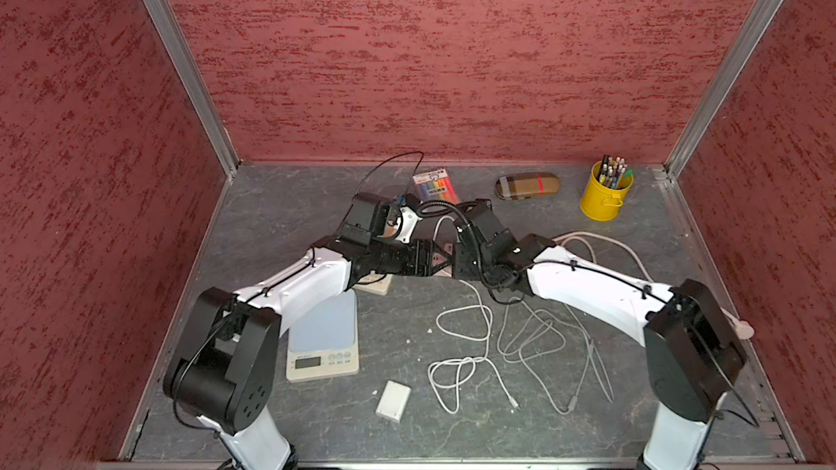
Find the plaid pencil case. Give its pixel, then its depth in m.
(536, 184), 1.145 m
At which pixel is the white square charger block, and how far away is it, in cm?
(392, 405), 82.5 cm
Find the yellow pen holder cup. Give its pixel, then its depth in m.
(607, 184), 1.022 m
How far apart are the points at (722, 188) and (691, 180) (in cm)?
13.7
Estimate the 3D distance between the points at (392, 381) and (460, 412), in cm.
13.6
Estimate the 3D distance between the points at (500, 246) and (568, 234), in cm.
43.7
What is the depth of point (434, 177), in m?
1.188
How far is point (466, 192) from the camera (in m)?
1.170
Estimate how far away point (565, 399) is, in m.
0.855
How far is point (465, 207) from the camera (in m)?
0.792
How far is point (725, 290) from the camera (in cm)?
106.0
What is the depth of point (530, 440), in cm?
81.1
